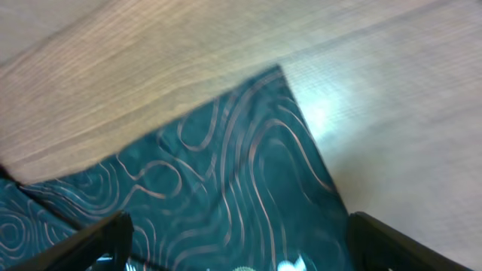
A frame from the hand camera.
lateral correction for the fabric located at (220, 184) (m; count right as positive): -0.021
forward gap from the gripper tips along the approach axis to the fabric located at (220, 184) (m): 0.146
